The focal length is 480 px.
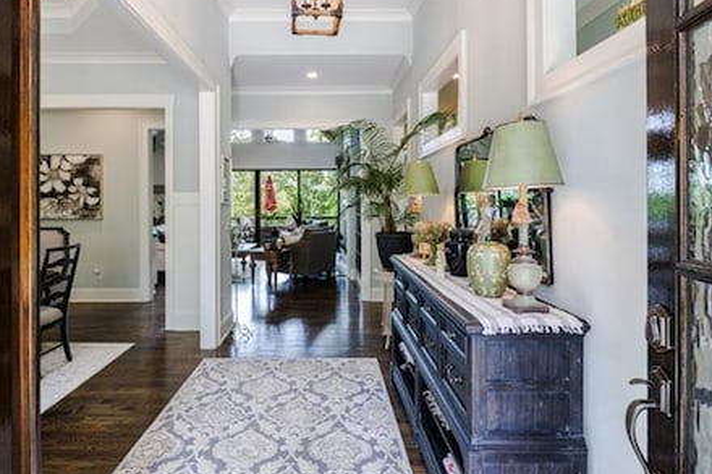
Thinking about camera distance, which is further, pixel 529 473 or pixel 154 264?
pixel 154 264

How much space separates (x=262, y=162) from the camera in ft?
36.8

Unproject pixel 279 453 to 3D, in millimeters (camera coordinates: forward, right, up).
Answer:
(2619, -422, -1153)

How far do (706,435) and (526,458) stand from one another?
1.02 metres

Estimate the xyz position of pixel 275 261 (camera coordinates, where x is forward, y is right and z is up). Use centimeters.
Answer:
(752, -129, -37)

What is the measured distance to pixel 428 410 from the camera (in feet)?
8.76

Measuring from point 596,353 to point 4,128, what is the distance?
1.85 m

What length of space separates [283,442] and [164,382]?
138cm

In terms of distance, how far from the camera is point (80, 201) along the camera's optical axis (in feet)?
20.2

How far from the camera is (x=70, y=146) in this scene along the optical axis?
6084 millimetres

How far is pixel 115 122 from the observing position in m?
6.13

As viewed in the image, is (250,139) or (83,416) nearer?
(83,416)

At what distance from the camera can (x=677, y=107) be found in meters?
0.88

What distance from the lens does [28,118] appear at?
87 cm

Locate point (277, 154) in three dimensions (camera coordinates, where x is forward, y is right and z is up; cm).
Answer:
(1125, -192, 201)

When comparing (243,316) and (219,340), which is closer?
(219,340)

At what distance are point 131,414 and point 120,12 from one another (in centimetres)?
246

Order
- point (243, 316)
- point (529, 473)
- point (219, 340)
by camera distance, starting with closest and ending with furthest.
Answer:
1. point (529, 473)
2. point (219, 340)
3. point (243, 316)

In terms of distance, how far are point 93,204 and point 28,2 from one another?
19.8ft

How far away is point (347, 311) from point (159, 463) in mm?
3605

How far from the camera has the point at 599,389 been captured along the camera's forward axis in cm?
176

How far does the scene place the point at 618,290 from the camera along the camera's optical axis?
1622mm

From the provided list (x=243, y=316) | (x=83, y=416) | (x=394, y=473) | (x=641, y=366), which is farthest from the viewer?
(x=243, y=316)
